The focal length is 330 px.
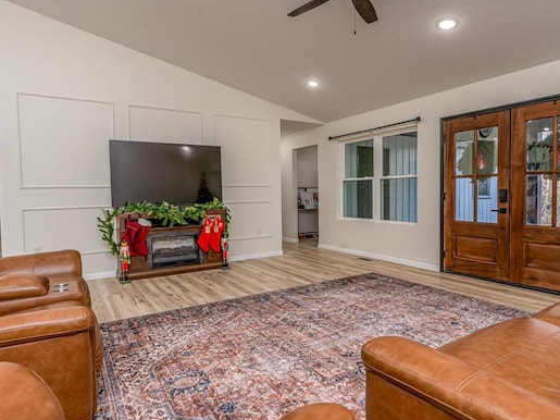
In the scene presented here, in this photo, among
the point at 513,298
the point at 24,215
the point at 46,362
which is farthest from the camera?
the point at 24,215

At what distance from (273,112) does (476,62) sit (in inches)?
127

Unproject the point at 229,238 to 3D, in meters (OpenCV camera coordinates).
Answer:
(-0.84, 0.48, 5.63)

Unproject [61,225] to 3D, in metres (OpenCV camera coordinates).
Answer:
(-2.86, 0.20, 4.44)

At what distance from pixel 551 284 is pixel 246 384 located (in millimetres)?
3429

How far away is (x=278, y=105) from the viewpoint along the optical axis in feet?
19.3

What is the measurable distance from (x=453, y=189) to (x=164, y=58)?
4440 mm

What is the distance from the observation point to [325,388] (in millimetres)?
1887

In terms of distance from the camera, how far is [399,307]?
315 centimetres

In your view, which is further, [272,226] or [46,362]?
[272,226]

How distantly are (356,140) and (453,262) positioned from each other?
8.71ft

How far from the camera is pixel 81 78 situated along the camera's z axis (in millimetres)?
4448

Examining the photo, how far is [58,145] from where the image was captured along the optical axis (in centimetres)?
439

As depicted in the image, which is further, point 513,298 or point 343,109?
point 343,109

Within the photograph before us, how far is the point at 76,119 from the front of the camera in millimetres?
4466

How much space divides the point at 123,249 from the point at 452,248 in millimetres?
4306

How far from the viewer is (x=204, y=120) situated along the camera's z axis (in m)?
5.31

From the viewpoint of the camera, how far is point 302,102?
18.3ft

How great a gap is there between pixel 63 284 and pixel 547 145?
4612 mm

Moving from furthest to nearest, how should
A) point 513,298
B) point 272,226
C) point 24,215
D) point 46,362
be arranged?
point 272,226
point 24,215
point 513,298
point 46,362

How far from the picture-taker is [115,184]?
4.41 meters

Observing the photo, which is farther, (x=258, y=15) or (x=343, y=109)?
(x=343, y=109)

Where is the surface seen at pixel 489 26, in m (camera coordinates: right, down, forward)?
(1.95, -1.70, 3.01)
